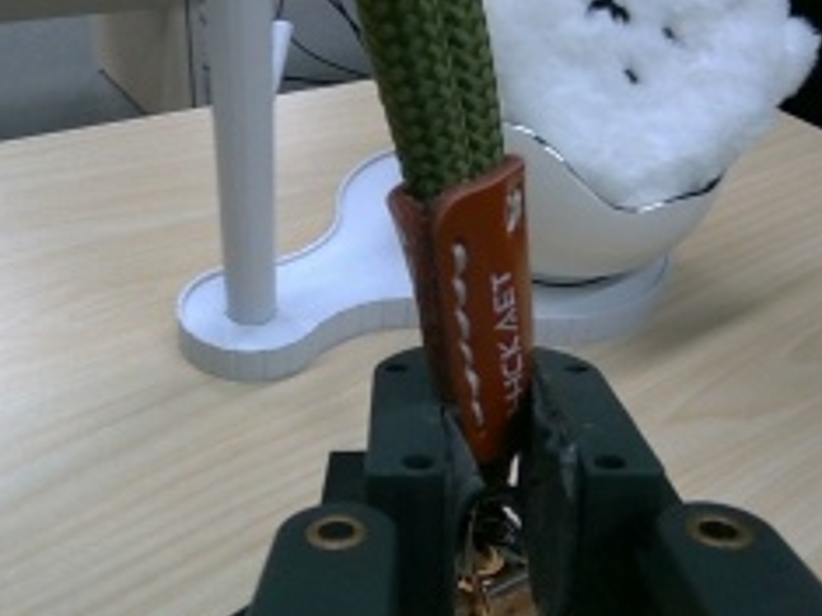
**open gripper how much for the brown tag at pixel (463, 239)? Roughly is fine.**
~12 mm

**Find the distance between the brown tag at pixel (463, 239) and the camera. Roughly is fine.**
~76 mm

